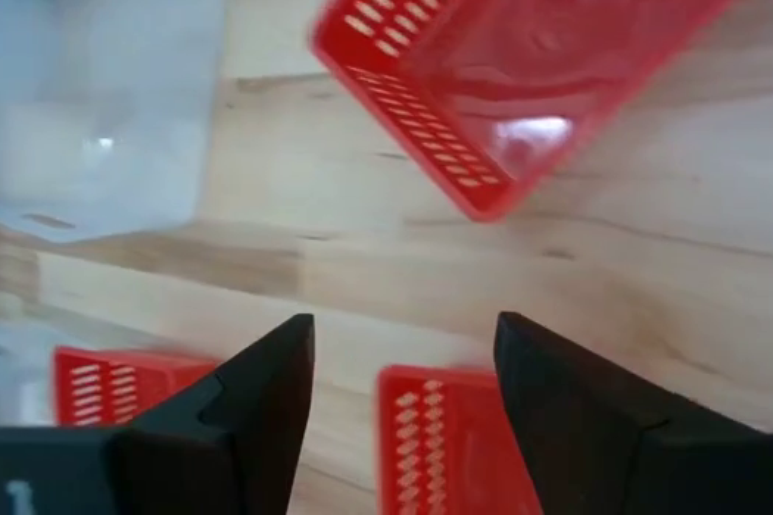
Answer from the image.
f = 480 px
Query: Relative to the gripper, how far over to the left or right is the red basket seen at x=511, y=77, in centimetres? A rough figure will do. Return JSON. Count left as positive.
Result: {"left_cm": -7}
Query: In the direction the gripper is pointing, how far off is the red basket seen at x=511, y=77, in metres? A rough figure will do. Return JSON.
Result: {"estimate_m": 0.16}
